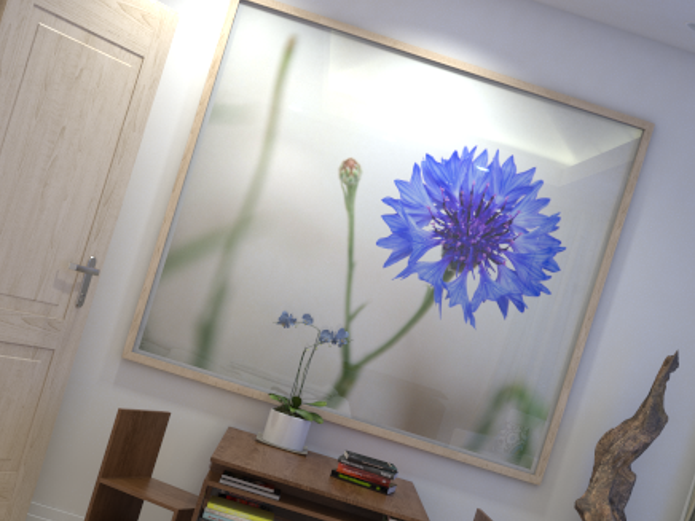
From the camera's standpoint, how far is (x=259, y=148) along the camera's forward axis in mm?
5411

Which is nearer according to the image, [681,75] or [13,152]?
[13,152]

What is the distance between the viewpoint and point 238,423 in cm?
541

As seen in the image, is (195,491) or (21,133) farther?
(195,491)

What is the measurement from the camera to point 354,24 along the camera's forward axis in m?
5.43

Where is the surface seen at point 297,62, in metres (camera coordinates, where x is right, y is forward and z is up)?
(-0.19, 5.42, 0.75)

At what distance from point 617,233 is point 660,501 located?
1.06 meters

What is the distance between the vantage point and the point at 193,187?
5403 millimetres

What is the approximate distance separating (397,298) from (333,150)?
62 cm

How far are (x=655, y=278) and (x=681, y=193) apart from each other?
341 mm

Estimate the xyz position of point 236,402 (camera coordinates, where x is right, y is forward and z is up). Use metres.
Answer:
(-0.42, 5.41, -0.55)

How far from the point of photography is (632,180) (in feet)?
17.8

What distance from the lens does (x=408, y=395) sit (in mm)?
5415

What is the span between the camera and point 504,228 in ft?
17.8

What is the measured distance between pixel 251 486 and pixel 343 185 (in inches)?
54.2

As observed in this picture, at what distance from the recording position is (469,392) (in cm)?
542

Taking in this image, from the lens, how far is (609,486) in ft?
17.0

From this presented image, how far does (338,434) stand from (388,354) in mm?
362

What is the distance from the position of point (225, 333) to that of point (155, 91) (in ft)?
3.09

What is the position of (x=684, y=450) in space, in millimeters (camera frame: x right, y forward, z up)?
(1317, 5442, -740)

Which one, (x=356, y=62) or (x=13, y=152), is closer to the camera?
(x=13, y=152)
